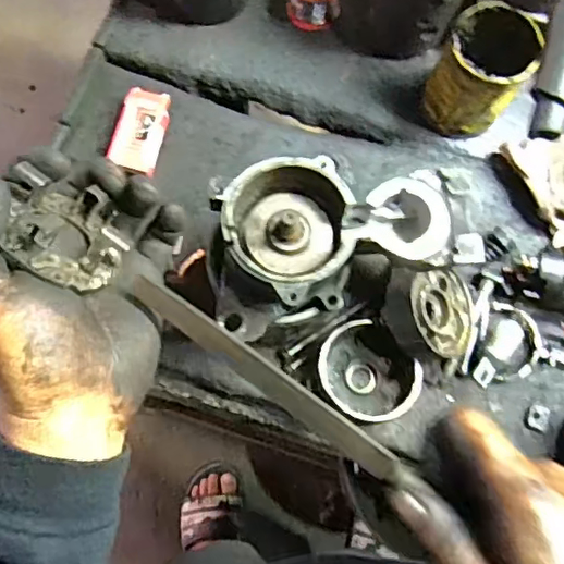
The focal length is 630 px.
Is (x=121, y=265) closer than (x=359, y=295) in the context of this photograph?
Yes

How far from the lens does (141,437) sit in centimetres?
124.3

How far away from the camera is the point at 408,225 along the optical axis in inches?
17.68

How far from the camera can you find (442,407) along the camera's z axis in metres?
0.568

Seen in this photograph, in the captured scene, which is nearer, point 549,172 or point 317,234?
point 317,234

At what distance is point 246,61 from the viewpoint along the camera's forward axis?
2.018ft

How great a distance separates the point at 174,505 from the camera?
1249 mm

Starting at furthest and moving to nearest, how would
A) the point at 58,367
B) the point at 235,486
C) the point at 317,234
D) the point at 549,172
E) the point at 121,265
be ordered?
the point at 235,486
the point at 549,172
the point at 317,234
the point at 121,265
the point at 58,367

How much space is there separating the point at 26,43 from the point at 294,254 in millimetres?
1412

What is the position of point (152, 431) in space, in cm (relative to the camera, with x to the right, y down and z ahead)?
(-25.1, 28.4, 124.7)

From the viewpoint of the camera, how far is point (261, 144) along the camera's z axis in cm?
61.4

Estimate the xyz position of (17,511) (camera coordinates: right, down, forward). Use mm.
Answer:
(-112, 96, 274)

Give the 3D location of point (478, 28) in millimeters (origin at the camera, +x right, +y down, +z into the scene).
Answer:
(167, -215, 522)

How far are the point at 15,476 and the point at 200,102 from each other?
43.7 centimetres

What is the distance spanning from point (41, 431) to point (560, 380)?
0.463 m

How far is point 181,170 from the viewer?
59.1 cm

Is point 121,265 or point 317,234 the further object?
point 317,234

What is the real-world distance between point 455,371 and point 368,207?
0.210 m

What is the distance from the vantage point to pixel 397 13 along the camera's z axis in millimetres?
553

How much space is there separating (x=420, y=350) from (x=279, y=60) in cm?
31.1

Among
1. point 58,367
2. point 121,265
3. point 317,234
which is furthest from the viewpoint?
point 317,234

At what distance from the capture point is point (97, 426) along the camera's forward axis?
29.2 cm

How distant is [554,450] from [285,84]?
410 mm
